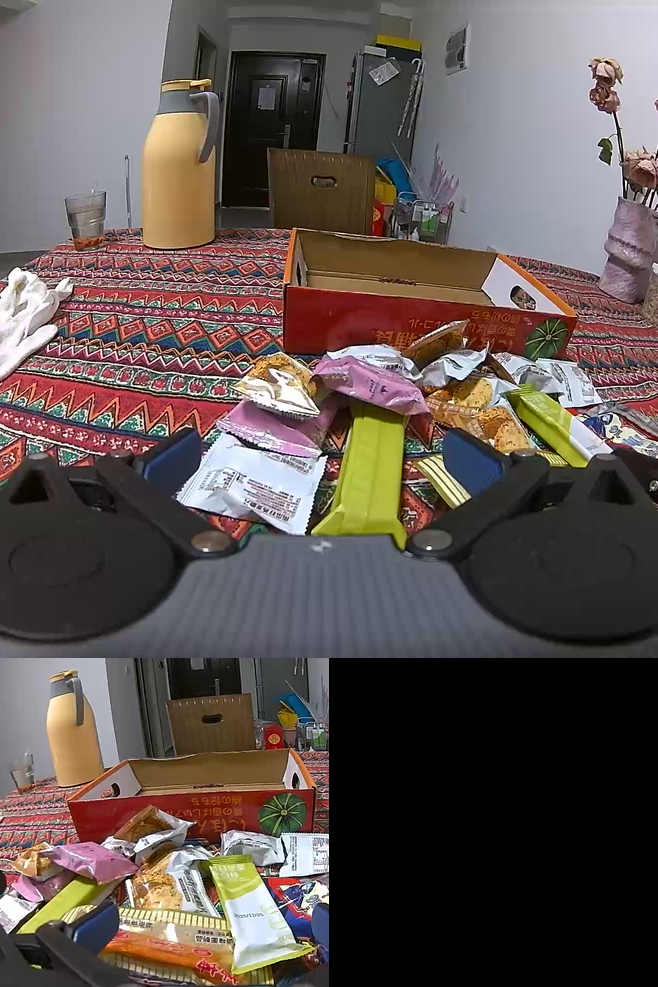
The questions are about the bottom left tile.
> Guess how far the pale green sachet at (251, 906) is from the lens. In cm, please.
Somewhere near 22.1cm.
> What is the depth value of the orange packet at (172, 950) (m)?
It's roughly 0.184m from the lens.
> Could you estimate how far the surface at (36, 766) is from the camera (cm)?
That's 327.6cm.
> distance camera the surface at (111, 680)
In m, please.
The camera is 2.751m from the surface at (111, 680).
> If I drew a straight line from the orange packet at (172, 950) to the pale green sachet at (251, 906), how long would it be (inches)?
Looks like 3.0in.
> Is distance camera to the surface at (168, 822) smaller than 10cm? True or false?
False.
